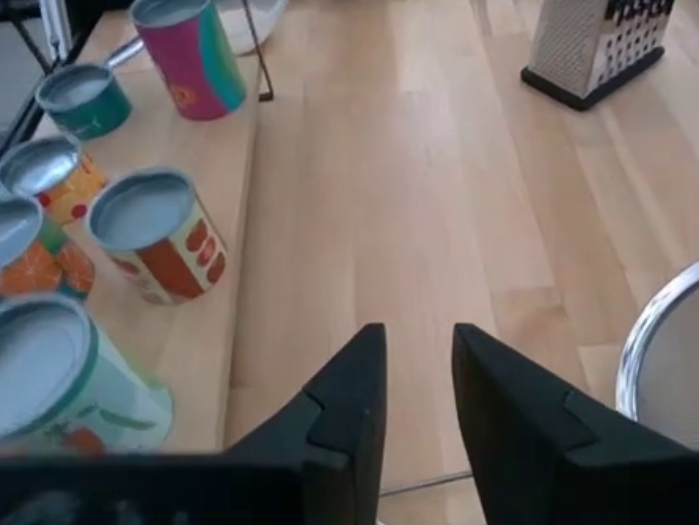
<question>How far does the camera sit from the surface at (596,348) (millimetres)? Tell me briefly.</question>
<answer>310 millimetres, roughly.</answer>
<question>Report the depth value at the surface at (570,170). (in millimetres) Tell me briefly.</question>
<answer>Maybe 401 millimetres.</answer>
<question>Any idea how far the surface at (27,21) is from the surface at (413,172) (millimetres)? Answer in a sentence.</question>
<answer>My estimate is 603 millimetres.</answer>
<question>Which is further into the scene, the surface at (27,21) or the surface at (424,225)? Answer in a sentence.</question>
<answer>The surface at (27,21) is more distant.</answer>
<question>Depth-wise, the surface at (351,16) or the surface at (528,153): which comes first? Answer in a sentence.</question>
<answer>That's the surface at (528,153).</answer>
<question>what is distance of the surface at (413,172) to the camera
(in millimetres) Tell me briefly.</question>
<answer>Depth: 425 millimetres.</answer>
